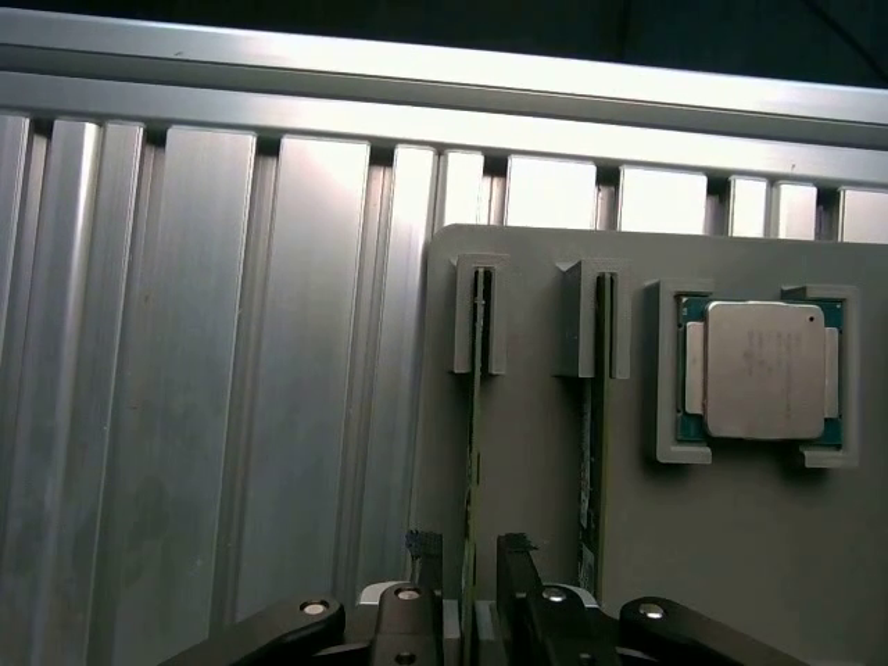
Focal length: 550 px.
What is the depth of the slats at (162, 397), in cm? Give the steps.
Real size ≈ 3.9 cm
Endpoints: (116, 393), (228, 404)
Size in pixels = sqrt((228 - 116)^2 + (404 - 393)^2) = 113 px
Distance from the camera = focal length * real size / size in pixels = 550 * 3.9 / 113 = 19.0 cm
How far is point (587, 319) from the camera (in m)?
0.16
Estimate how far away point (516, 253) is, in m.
0.18
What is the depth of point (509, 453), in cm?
17.9
